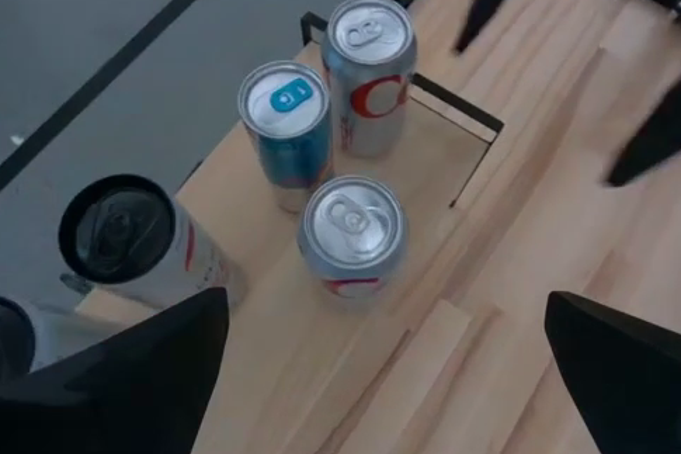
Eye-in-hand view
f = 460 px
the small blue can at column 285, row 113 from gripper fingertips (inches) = 7.0
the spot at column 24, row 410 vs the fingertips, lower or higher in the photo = lower
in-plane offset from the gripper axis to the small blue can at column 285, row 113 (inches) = left 2.0, up 1.3
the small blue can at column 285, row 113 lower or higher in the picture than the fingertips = higher
